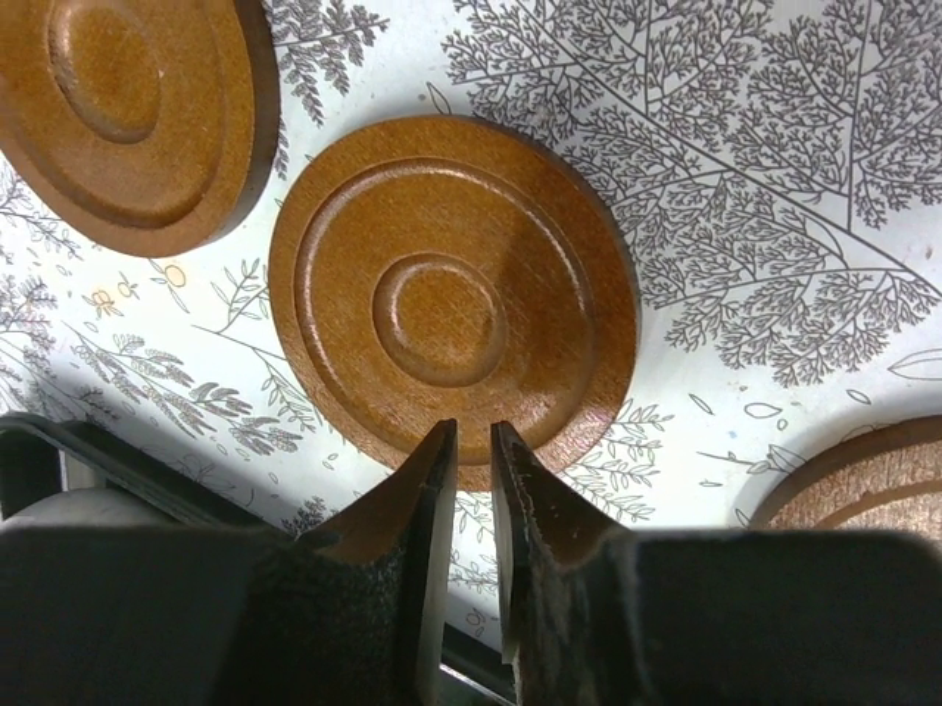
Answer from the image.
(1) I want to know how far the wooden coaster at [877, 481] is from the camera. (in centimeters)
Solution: It's about 14.2 centimetres away.
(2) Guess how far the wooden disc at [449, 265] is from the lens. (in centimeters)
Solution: I'd estimate 15.6 centimetres.
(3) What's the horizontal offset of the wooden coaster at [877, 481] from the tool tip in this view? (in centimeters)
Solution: Best guess: 10.1 centimetres right.
